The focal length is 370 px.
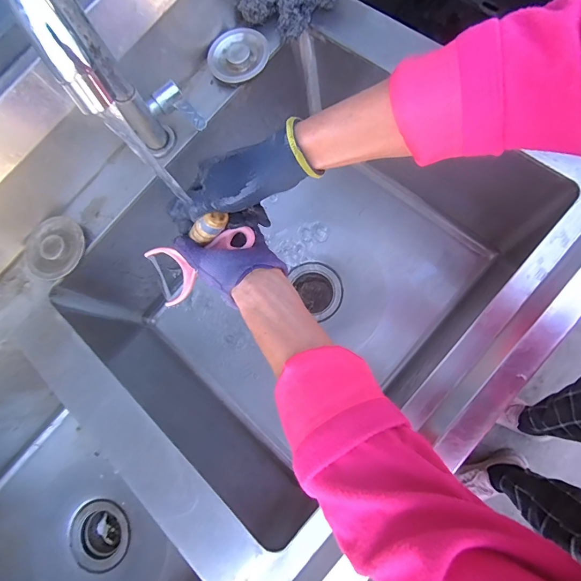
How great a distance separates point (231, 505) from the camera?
385 mm

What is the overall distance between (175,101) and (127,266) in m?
0.251

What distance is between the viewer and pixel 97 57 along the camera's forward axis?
0.346m

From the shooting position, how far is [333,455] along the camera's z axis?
0.244 meters

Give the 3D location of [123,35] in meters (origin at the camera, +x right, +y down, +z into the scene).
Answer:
(-0.187, -0.286, 0.410)

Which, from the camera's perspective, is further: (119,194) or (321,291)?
(321,291)

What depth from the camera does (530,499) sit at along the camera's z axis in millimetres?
773

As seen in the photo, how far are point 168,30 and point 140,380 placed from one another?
1.447 ft

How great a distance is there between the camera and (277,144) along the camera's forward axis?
0.300 m

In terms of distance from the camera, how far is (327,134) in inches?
11.45

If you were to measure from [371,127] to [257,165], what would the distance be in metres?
0.096

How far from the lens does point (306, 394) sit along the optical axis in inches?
10.96

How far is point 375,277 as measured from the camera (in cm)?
69.4

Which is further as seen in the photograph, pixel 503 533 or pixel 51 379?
pixel 51 379

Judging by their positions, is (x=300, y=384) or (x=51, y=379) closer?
(x=300, y=384)

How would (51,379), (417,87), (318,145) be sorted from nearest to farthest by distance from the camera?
(417,87), (318,145), (51,379)

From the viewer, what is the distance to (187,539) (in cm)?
38.1

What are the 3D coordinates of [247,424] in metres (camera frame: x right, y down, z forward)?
(-0.071, 0.225, 0.613)

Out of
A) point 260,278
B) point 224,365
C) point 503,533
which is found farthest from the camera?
point 224,365

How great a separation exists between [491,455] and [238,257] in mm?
987

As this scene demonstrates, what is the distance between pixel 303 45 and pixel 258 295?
41.0cm

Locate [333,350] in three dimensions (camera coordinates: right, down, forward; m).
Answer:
(0.035, 0.050, 0.303)
